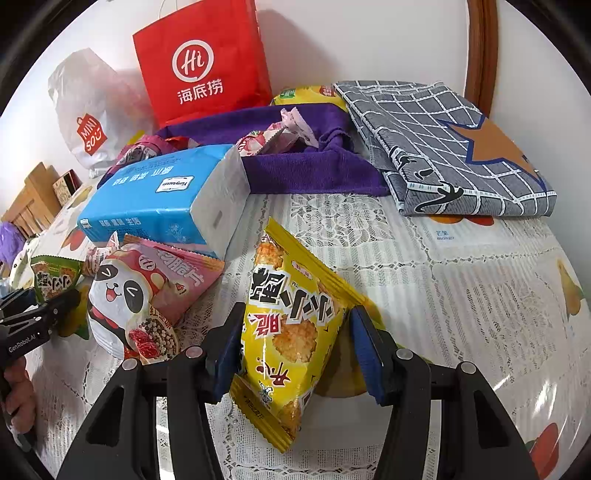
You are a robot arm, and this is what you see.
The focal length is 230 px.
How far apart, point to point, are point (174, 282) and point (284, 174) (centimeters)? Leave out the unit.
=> 12.7
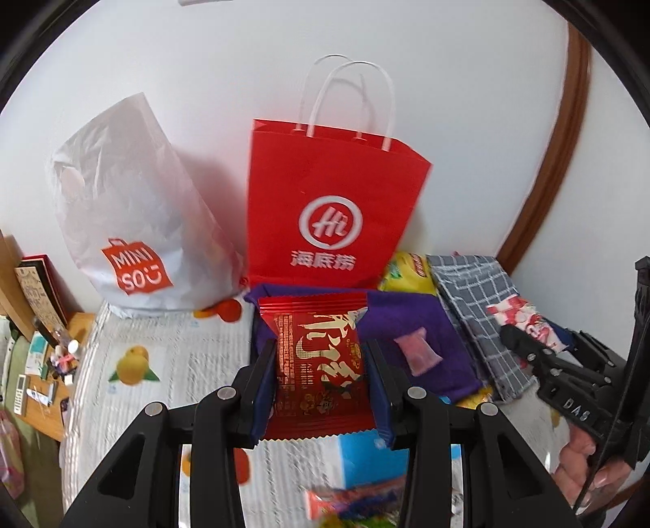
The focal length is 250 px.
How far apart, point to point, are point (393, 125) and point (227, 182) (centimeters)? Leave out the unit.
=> 28.9
